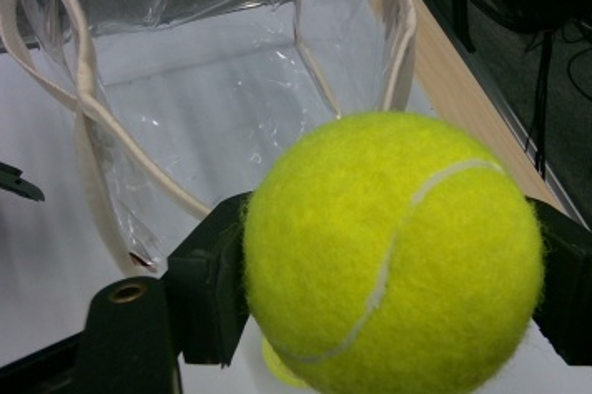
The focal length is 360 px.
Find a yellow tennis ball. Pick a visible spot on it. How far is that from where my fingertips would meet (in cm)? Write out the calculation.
Where the fingertips would meet: at (378, 221), depth ≈ 11.2 cm
Yellow tennis ball: at (393, 256), depth ≈ 6.0 cm
Forward = object depth − fingertip depth = 6.0 − 11.2 = -5.2 cm
Right of the fingertips ≈ -0.2 cm
Down from the fingertips ≈ 0.2 cm
Total distance = √(forward² + right² + down²) = √((-5.2)² + (-0.2)² + 0.2²) = 5.2 cm
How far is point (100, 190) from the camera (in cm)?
18.4
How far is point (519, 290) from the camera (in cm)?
6.5
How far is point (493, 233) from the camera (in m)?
0.063
